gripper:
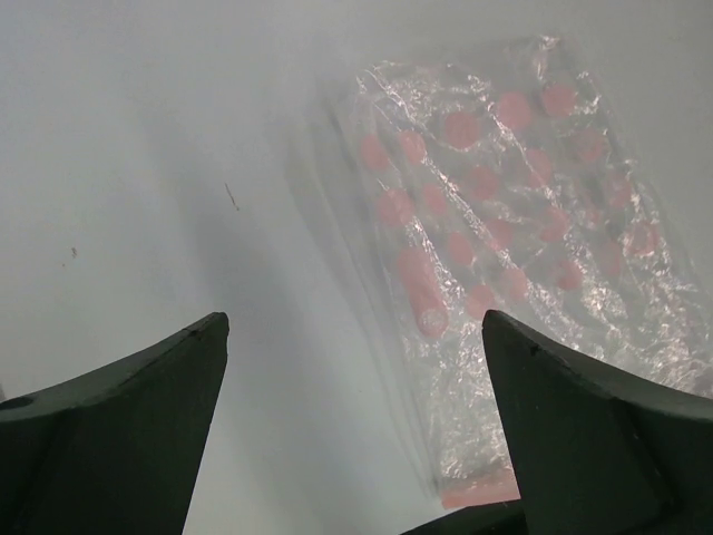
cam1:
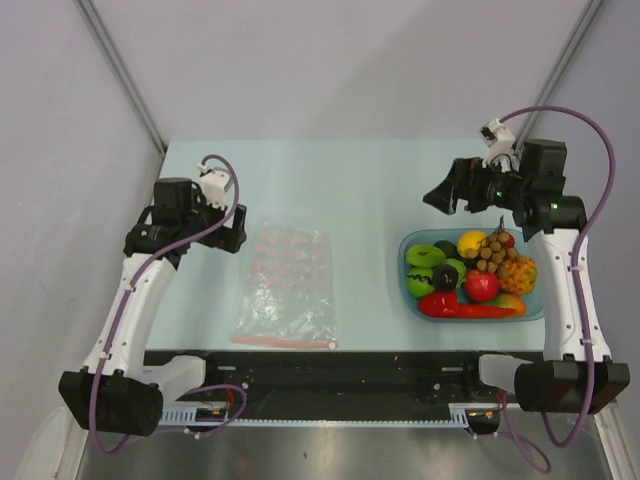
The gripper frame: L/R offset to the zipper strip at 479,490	Right: 10.3 cm
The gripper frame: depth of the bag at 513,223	34.6 cm
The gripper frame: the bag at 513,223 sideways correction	Right: 12.6 cm
